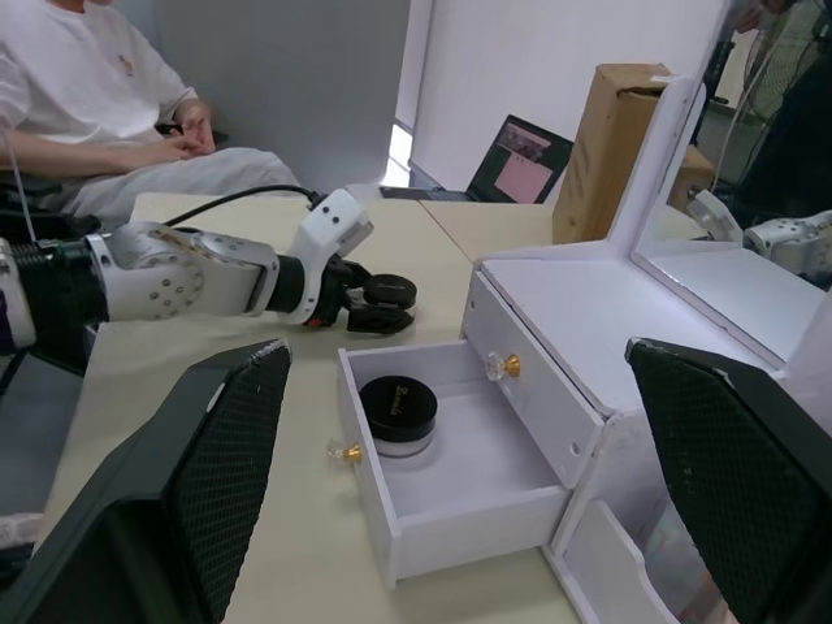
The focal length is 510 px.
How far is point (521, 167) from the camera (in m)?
1.135
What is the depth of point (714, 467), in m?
0.077
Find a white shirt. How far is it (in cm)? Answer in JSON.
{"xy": [82, 77], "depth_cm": 112.5}
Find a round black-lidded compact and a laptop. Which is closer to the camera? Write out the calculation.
Round black-lidded compact: pixel (399, 406), depth ≈ 32.7 cm
Laptop: pixel (527, 159), depth ≈ 112.8 cm
Depths: 32.7 < 112.8
Closer: round black-lidded compact
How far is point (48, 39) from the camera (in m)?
1.062
